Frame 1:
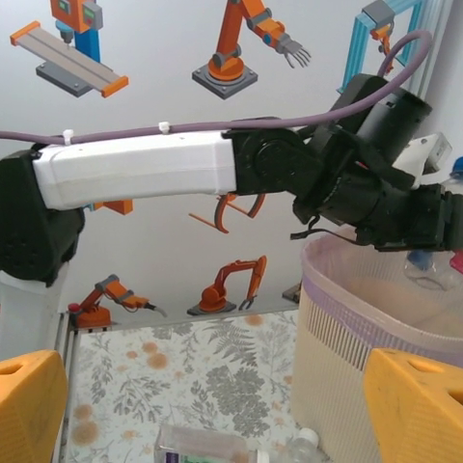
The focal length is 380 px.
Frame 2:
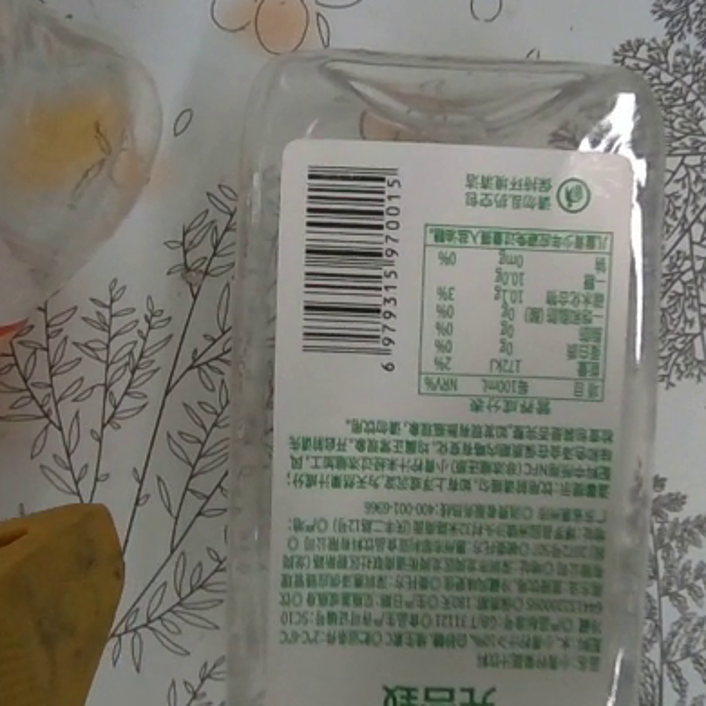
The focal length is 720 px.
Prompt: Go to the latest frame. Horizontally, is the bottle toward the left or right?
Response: left

